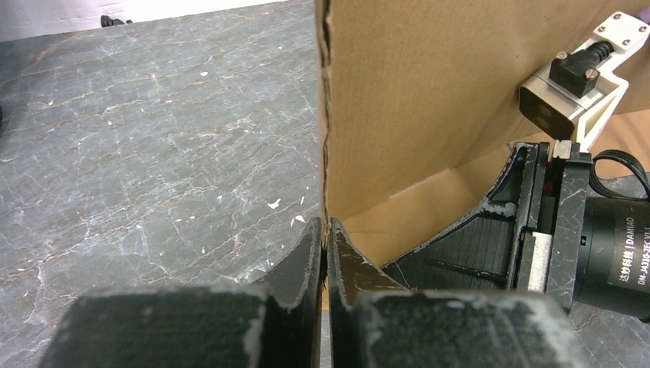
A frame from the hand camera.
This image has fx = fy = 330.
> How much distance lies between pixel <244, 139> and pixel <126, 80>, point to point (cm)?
~17.3 cm
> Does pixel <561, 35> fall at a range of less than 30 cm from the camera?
Yes.
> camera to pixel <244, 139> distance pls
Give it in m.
0.312 m, roughly.
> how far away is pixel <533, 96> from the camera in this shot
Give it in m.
Maybe 0.200 m.
